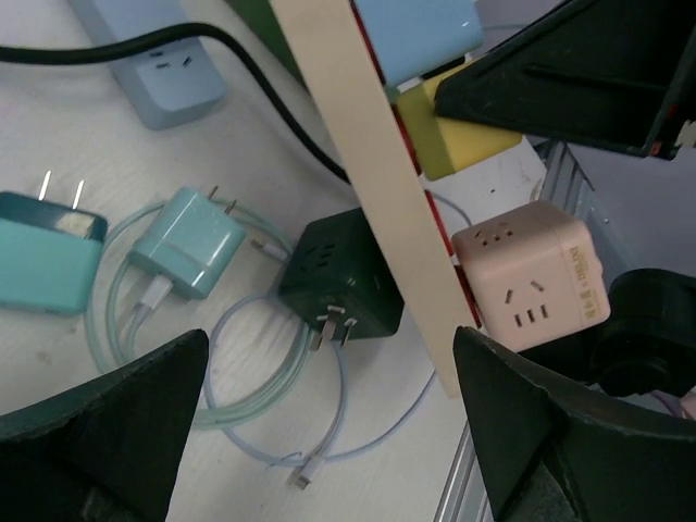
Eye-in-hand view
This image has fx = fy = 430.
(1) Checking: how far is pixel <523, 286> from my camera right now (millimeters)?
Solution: 195
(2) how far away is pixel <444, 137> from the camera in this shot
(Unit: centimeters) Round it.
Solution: 18
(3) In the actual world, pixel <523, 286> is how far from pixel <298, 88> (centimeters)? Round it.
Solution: 21
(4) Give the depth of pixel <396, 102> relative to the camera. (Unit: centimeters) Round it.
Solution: 18
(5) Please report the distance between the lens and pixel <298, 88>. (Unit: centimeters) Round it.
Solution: 31
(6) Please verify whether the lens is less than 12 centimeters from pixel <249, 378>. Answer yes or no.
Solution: No
